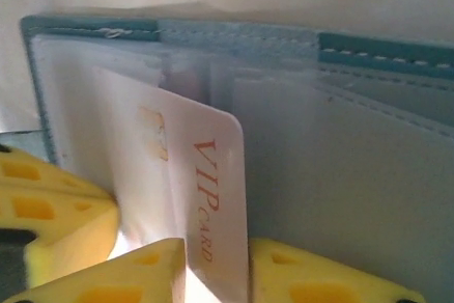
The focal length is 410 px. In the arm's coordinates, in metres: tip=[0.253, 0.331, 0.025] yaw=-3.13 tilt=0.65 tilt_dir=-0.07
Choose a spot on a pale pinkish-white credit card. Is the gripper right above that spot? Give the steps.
Pale pinkish-white credit card: pixel (173, 149)
Where the gripper would land: (216, 257)
Gap right in the picture ≈ -0.014 m
Gap up in the picture ≈ 0.022 m
Picture right, in the arm's axes = (cos(yaw), sin(yaw)) = (cos(-3.13), sin(-3.13)) = (-1.000, -0.012)
Picture up, in the arm's axes = (-sin(yaw), cos(yaw)) = (0.012, -1.000)
Move = gap right · picture right + gap up · picture up = -0.014 · (-1.000, -0.012) + 0.022 · (0.012, -1.000) = (0.014, -0.022) m
Target = tip + move = (0.253, 0.331) + (0.014, -0.022) = (0.267, 0.309) m
Distance to move = √(0.014² + (-0.022)²) = 0.026 m
Lined up (within 0.02 m)? 0.026 ≥ 0.02, so no
